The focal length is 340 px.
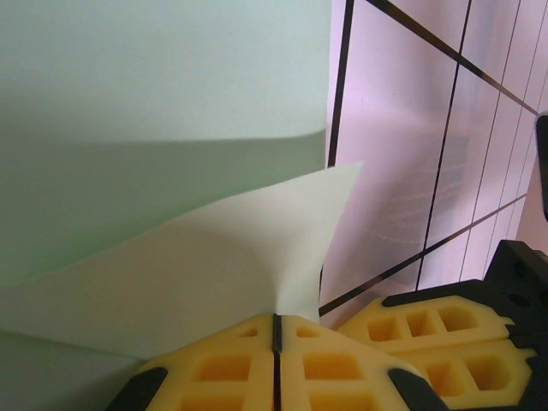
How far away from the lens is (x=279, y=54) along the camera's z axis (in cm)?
7.8

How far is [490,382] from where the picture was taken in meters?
0.097

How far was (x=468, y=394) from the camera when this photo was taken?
0.088 m

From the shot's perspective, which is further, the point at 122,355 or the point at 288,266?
the point at 288,266

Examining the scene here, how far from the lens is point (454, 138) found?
0.601 ft

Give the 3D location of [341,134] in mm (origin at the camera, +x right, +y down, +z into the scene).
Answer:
(21, -22, 103)

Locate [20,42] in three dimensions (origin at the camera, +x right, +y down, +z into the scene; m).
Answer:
(-0.033, -0.022, 0.044)

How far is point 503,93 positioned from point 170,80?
0.879ft

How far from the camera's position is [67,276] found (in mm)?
52

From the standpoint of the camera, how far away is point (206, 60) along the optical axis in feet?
0.213

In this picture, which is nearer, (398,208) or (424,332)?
(424,332)

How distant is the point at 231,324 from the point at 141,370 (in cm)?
2.3

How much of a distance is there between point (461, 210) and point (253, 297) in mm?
196

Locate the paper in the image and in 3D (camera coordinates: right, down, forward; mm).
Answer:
(163, 128), at (-20, -14, 61)

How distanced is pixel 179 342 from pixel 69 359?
0.069 ft

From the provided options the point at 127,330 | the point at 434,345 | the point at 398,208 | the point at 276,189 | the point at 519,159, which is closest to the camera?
the point at 127,330

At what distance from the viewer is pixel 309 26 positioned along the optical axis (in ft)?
0.273

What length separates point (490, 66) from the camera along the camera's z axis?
0.673ft
